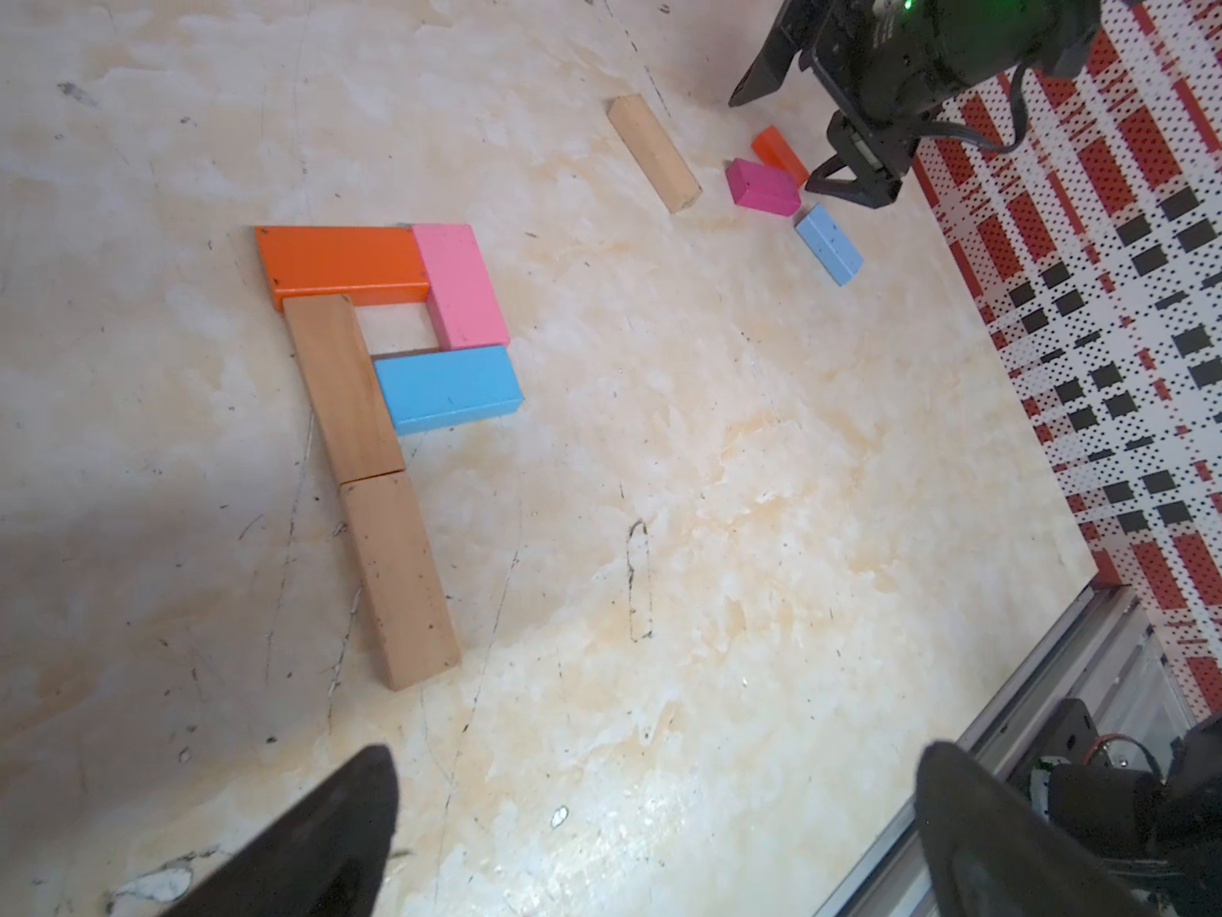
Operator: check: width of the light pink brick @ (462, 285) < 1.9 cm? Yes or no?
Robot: No.
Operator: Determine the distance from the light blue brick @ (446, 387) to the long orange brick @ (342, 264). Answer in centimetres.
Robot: 6.4 cm.
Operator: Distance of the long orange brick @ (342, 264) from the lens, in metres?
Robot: 0.226 m.
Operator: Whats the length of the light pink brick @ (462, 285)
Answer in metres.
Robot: 0.061 m.
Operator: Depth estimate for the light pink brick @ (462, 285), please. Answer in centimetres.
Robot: 25.2 cm.
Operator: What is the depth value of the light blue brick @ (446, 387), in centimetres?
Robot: 23.4 cm.
